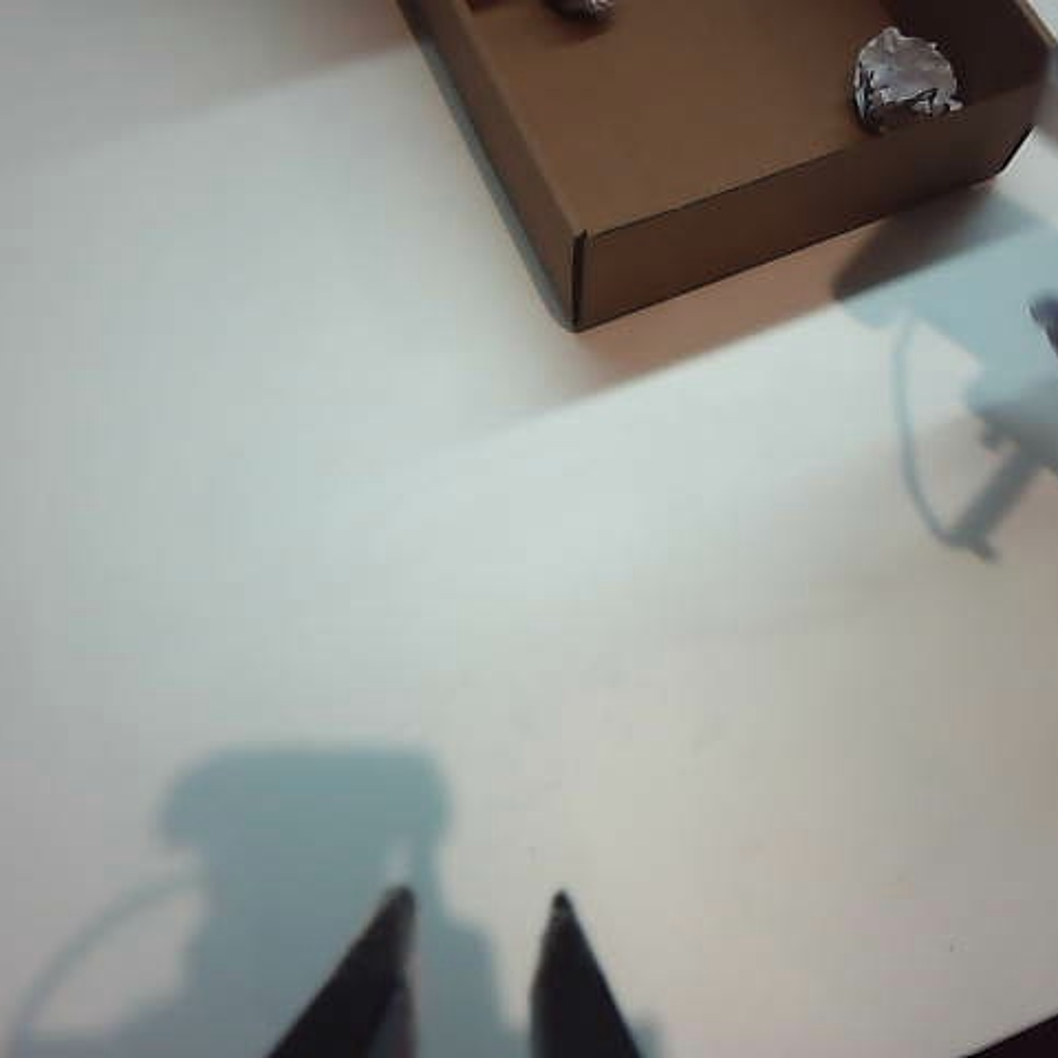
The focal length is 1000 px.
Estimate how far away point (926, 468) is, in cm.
39.3
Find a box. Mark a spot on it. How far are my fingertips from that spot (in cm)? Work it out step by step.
Where the fingertips would meet: pixel (482, 932), depth ≈ 9.5 cm
Box: pixel (739, 188), depth ≈ 36.0 cm
Forward = object depth − fingertip depth = 36.0 − 9.5 = 26.5 cm
Right of the fingertips ≈ 6.6 cm
Down from the fingertips ≈ -16.1 cm
Total distance = √(forward² + right² + down²) = √(26.5² + 6.6² + (-16.1)²) = 31.7 cm
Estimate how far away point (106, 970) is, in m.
0.325
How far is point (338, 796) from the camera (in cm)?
34.5
